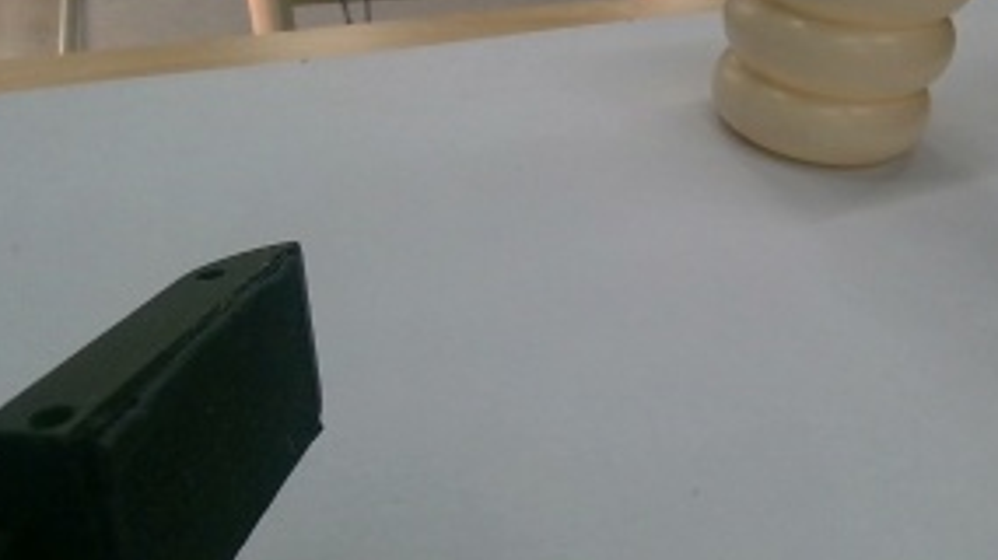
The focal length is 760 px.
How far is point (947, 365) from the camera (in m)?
0.244
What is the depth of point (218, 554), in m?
0.071
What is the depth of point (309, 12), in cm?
149.8
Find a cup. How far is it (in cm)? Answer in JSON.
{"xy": [849, 29], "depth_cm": 31.1}
